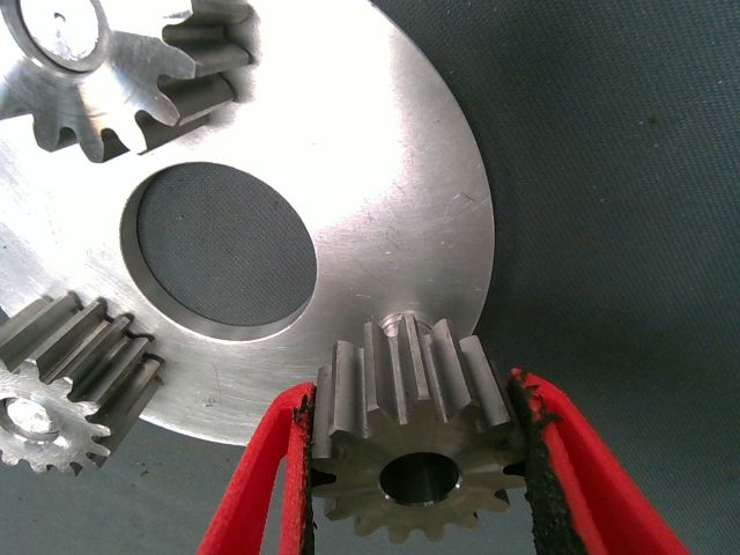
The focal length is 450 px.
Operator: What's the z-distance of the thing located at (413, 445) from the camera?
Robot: 8.0 centimeters
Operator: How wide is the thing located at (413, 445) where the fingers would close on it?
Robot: 3.8 centimeters
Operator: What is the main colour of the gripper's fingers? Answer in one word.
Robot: Red
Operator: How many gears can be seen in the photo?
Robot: There are three gears in the photo.
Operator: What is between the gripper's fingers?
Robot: A metal gear is between the gripper's fingers.
